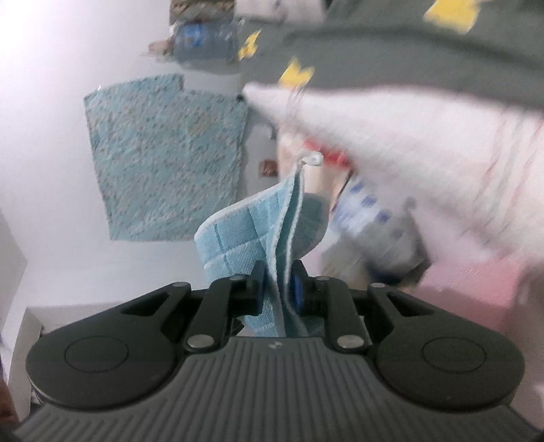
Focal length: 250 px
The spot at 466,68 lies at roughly 101 mm from the camera.
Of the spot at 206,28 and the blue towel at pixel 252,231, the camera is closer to the blue towel at pixel 252,231.
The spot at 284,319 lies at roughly 121 mm from the camera.
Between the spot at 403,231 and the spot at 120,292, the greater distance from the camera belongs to the spot at 120,292.
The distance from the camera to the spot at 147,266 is 2075 mm.
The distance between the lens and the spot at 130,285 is 1951 mm.
